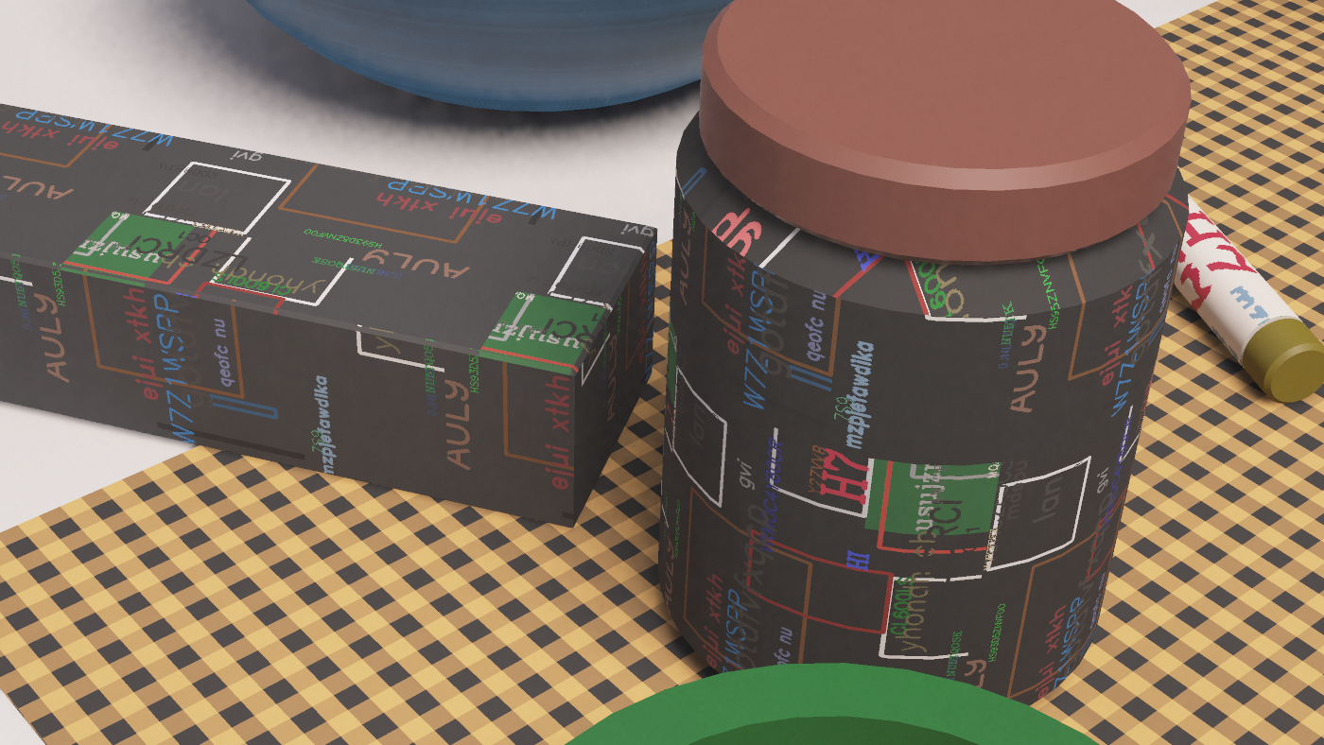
**Find how much deeper the surface at x=173, y=28 is than the jar seen at x=914, y=330 in this image. Measure in inches. Leave out the unit.**
9.5

**Find how much deeper the surface at x=1208, y=251 is than the surface at x=766, y=38 in this image. Measure in inches. Leave out the unit.**
5.1

**Range to the surface at x=746, y=53? Measure in inches. Leave out the unit.**
11.4

**Of the two, the surface at x=339, y=254 and the surface at x=760, y=380, which is closest to the camera?**
surface at x=760, y=380

**Estimate how far from the lens the surface at x=1018, y=603 is. Measure in inches. Leave out the unit.**
12.2

**Between the surface at x=766, y=38 and the jar seen at x=914, y=330, how far is it? Measure in inches. Leave out the unit.**
2.0

**Tell me the distance between the surface at x=746, y=53 and the surface at x=1018, y=603. Measure in inches. Leave out the unit.**
3.6

